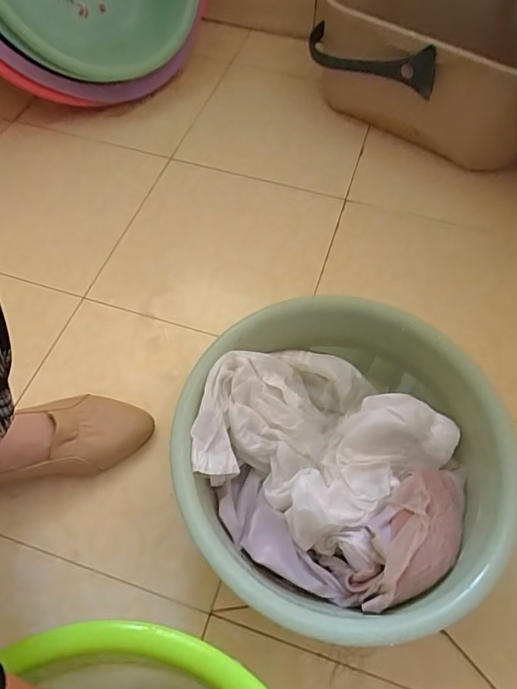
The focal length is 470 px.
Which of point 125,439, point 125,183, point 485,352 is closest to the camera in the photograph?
point 125,439

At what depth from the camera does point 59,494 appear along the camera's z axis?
0.523 meters

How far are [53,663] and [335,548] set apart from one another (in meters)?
0.239

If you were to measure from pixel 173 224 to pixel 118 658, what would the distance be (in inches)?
23.06

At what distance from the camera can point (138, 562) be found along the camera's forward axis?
0.484 m

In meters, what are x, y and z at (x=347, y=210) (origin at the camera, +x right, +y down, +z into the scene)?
(0.140, -0.212, 0.743)

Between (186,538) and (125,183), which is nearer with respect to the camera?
(186,538)

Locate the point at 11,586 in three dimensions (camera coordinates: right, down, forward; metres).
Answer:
(-0.245, 0.240, 0.467)

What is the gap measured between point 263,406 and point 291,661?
239 mm

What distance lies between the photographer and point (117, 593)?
1.547 ft

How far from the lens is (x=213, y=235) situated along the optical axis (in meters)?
0.747

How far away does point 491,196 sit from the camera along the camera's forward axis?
79.5 cm

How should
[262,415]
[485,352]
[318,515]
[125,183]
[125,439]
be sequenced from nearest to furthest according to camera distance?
[318,515] → [262,415] → [125,439] → [485,352] → [125,183]

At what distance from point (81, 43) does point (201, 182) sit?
372 mm

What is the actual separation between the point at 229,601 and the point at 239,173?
635 mm

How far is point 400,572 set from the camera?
1.225 feet

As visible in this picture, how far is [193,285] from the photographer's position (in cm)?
68.5

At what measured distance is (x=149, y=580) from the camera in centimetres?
47.6

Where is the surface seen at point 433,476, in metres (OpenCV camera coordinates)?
(0.167, 0.126, 0.449)

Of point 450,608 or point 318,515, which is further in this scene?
point 318,515

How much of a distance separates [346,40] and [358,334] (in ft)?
2.067

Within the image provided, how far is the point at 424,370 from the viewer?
0.502 metres

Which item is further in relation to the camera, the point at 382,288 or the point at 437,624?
the point at 382,288
